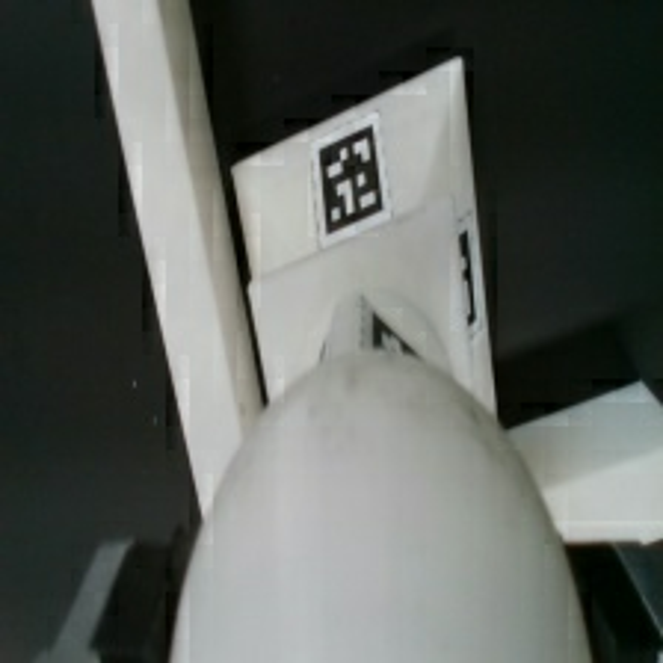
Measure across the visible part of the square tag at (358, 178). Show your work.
Real size ≈ 2.5 cm
Edge pixels: (315, 185), (385, 175)
Apparent size = √((385 - 315)² + (185 - 175)²) = 71 px
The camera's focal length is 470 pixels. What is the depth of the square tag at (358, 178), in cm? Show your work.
Depth = focal length · real size / apparent size = 470 · 2.5 / 71 = 16.5 cm
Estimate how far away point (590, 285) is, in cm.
18.4
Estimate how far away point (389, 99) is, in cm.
16.8
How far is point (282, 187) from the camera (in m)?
0.173
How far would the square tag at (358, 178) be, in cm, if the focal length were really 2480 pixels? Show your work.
Depth = focal length · real size / apparent size = 2480 · 2.5 / 71 = 87.3 cm
